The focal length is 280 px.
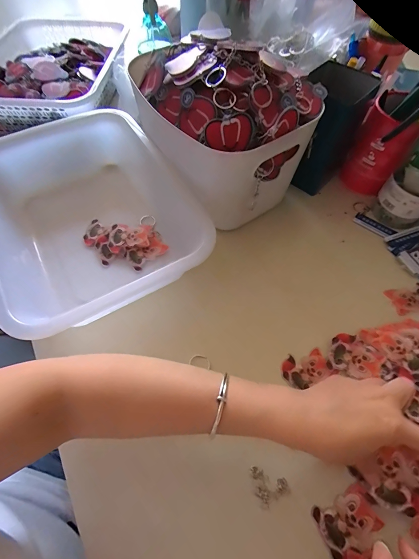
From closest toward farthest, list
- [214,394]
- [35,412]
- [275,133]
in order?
[35,412] < [214,394] < [275,133]

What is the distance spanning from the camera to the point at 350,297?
472 mm

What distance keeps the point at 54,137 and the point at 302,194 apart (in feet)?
1.349

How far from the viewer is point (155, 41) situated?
0.592 m

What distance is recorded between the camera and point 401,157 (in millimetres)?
408

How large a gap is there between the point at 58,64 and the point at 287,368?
69.7 cm

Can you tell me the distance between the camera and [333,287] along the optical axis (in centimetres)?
47.3

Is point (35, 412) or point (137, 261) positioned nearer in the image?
point (35, 412)

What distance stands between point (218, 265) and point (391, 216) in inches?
10.86

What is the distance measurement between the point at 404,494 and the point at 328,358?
0.440ft

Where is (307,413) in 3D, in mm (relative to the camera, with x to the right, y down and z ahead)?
(83, 114, 239)

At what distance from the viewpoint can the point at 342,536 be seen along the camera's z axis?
0.257 m

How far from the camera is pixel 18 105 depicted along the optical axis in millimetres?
456

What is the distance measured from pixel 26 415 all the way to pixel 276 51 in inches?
24.31

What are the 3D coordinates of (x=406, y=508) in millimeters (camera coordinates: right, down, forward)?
(179, 207, 255)

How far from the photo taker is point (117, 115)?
446 mm

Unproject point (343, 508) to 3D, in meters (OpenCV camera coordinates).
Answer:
(0.128, 0.218, 0.268)

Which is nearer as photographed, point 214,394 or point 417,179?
point 214,394

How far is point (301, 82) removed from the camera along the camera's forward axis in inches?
13.36

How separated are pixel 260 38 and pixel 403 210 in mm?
415

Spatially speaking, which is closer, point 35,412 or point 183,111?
point 35,412

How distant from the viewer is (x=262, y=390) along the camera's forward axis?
248 millimetres

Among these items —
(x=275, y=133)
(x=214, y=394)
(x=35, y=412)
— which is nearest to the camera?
(x=35, y=412)
